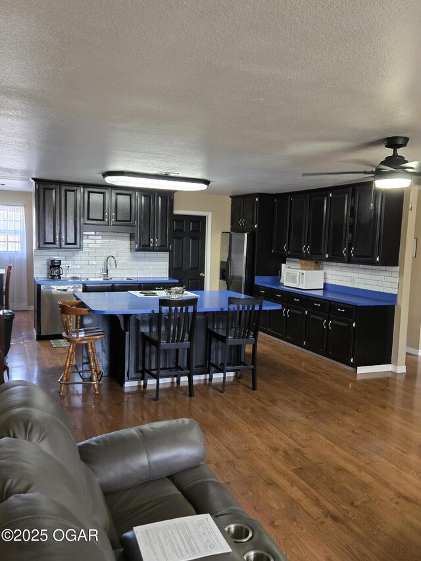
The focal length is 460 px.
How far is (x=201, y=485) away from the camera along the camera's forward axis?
2.10 m

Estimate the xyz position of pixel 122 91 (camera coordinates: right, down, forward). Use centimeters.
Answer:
(-49, -105, 252)

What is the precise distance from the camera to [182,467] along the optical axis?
7.32ft

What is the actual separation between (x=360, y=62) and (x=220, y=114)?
3.49 ft

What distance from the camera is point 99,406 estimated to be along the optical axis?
429cm

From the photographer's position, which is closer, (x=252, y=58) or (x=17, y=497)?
(x=17, y=497)

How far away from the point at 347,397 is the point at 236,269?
3.65 meters

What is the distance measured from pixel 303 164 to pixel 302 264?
8.77ft

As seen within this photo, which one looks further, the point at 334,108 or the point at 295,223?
the point at 295,223

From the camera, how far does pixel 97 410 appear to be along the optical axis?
418cm

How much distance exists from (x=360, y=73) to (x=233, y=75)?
600 mm

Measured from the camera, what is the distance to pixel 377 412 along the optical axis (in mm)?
4355

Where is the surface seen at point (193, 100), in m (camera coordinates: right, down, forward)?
(-0.10, -1.04, 2.64)

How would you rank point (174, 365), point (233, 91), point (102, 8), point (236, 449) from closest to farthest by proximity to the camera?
point (102, 8)
point (233, 91)
point (236, 449)
point (174, 365)

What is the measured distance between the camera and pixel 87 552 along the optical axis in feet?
3.25

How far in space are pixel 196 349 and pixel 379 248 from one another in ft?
8.47

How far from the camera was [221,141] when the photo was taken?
3.68 m

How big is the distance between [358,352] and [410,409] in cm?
118

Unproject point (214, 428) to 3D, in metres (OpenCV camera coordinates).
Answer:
(0.04, 1.26, 3.88)

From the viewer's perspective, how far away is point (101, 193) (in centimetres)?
716

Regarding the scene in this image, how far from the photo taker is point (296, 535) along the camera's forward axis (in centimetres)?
248

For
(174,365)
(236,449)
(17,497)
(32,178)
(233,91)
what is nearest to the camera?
(17,497)

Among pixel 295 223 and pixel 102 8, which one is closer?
pixel 102 8
